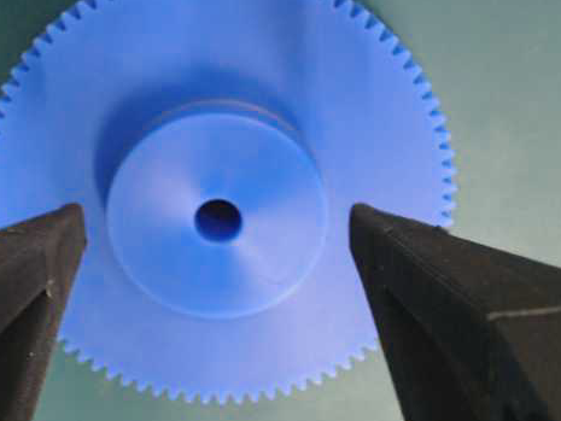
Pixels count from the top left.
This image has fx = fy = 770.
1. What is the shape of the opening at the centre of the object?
The opening is round.
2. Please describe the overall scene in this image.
A blue toothed gear with a raised cylindrical hub rests on a dull green surface, viewed from above. Two dark gripper fingers extend into the view from the left and right sides, and part of the gear extends beyond the edge of the frame.
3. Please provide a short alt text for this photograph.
A blue gear with a raised round hub lies on a green surface between two dark gripper fingers.
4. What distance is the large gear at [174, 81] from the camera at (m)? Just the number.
0.203
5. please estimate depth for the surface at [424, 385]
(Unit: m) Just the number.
0.132
